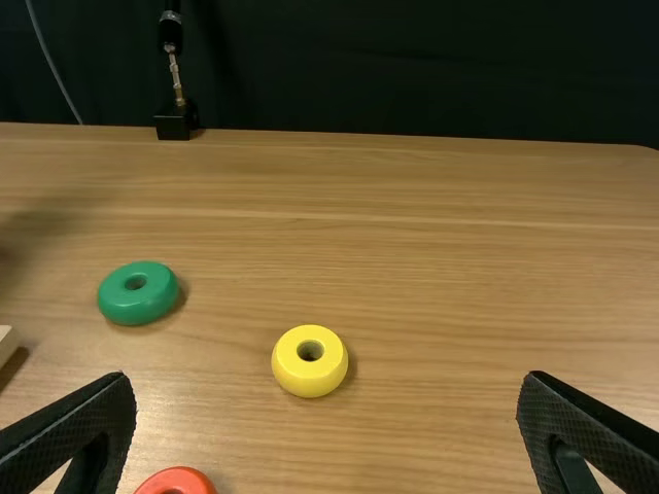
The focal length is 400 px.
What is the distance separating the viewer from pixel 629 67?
57.8 cm

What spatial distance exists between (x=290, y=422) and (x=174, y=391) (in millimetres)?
77

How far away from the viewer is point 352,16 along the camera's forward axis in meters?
0.59

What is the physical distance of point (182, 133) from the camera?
1.848ft

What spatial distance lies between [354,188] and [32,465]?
42.1 cm

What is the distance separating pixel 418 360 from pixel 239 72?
57.0 cm

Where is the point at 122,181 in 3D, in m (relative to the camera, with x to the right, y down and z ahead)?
(-0.237, -0.079, 0.468)

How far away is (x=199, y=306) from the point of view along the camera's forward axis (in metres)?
0.31

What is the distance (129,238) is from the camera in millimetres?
380

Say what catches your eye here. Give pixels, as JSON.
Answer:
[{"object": "yellow ring", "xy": [310, 374]}]

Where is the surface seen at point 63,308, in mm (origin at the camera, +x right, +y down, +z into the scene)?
(-201, 46, 307)

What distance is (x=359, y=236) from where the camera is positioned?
389 mm

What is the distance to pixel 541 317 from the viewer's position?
0.31 meters

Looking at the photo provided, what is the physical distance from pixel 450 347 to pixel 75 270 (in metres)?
0.31

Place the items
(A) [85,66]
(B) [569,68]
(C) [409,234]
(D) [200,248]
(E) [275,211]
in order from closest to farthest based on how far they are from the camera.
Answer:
(D) [200,248] → (C) [409,234] → (E) [275,211] → (B) [569,68] → (A) [85,66]

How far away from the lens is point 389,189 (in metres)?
0.46

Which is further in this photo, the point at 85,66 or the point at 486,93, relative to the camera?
the point at 85,66

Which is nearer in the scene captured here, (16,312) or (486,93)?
(16,312)
